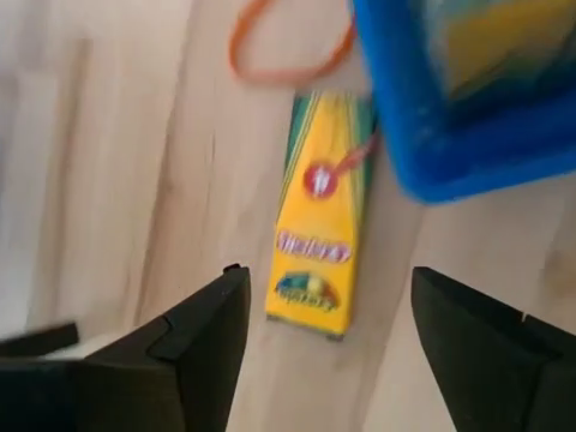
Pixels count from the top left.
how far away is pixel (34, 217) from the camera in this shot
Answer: approx. 26.3 centimeters
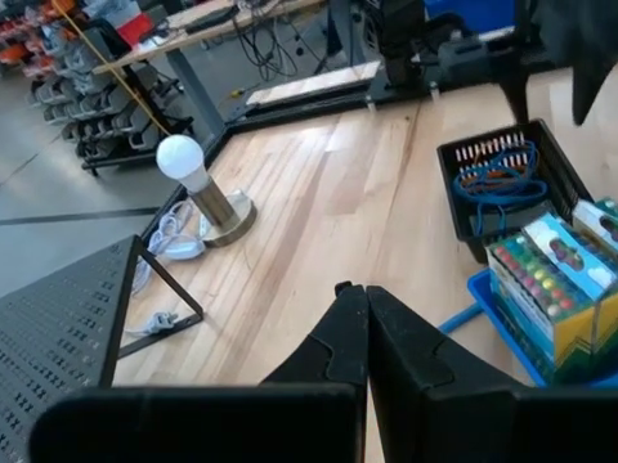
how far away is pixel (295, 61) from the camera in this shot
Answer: approx. 315.4 centimeters
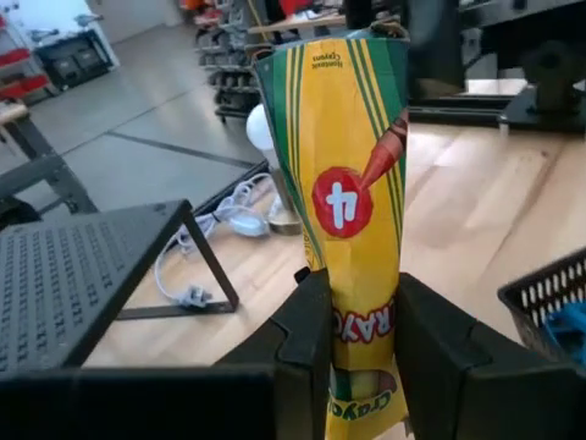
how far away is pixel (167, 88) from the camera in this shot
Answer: approx. 522.2 centimeters
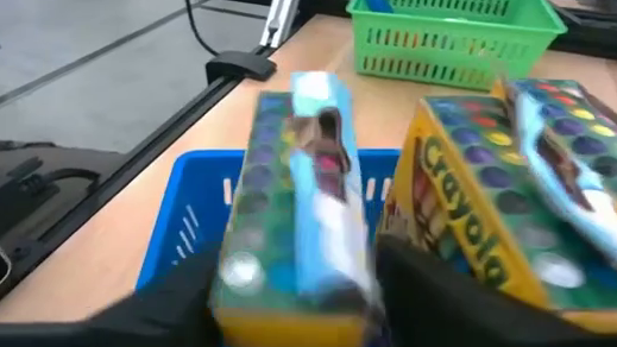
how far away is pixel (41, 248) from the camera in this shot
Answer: approx. 18.4 centimeters
